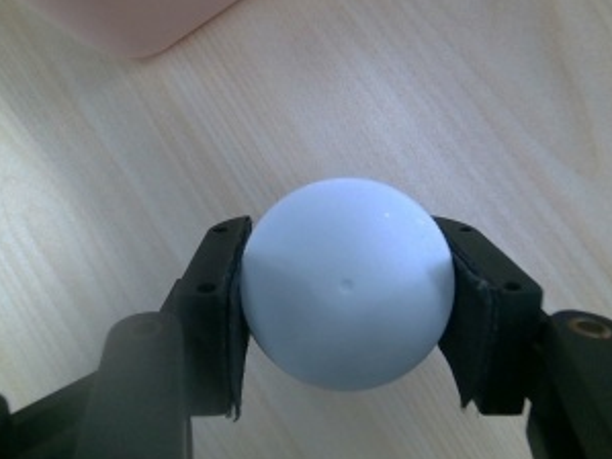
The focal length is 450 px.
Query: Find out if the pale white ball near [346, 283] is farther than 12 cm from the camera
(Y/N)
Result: N
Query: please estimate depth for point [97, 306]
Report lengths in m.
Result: about 0.153 m
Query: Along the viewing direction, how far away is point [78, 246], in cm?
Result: about 15.2 cm
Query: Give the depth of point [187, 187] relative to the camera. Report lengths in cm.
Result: about 15.1 cm
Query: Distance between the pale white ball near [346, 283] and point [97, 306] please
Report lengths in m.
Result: about 0.108 m
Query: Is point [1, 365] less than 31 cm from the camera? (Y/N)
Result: Y
